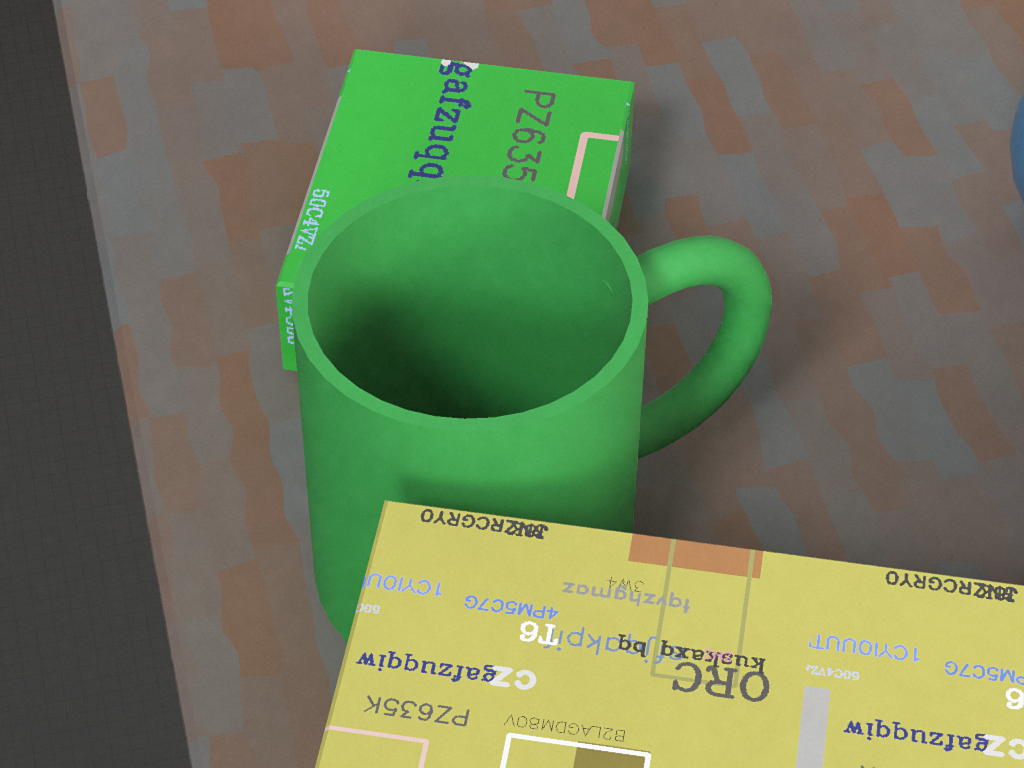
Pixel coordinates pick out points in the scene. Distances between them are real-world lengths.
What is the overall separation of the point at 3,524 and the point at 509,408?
1197 millimetres

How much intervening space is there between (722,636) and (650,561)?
2.0cm

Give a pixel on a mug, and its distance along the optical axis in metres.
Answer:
(490, 344), 0.531 metres

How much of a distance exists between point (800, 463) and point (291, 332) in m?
0.117

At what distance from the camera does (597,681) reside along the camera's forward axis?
42.7cm

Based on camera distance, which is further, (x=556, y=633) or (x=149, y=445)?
(x=149, y=445)

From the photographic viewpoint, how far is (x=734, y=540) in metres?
0.540

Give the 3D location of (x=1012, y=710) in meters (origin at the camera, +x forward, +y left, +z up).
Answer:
(0.424, -0.084, -0.055)

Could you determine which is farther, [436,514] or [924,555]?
[924,555]

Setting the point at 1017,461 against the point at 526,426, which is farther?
the point at 1017,461

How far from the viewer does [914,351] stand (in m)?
0.578

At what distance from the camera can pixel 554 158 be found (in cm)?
57.9

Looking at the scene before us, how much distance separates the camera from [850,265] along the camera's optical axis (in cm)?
59.7

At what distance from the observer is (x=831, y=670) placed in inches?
16.89

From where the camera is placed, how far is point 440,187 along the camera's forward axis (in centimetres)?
49.7

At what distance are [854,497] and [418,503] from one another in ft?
0.396

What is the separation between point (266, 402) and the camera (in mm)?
567

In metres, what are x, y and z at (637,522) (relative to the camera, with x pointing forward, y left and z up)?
(0.544, -0.027, -0.030)
